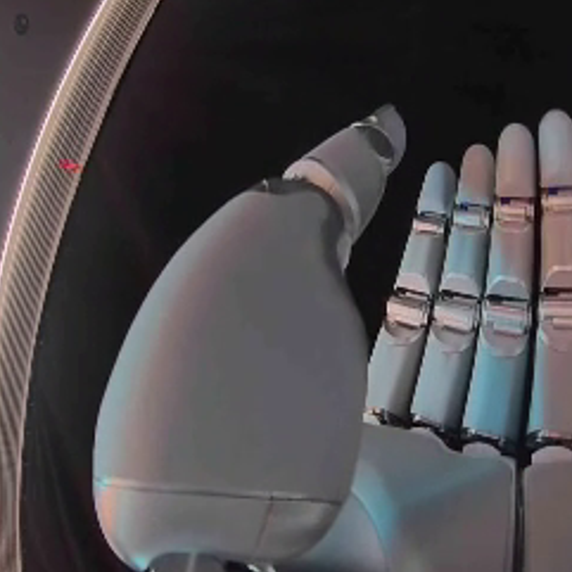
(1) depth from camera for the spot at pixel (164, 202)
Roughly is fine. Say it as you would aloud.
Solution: thirty-two inches
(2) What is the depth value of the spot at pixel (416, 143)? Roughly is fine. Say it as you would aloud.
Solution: eighteen inches
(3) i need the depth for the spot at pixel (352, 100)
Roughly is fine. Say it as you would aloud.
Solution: twenty-two inches
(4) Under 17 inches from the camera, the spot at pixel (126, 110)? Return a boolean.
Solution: false
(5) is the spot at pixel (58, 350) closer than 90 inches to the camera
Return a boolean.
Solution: true
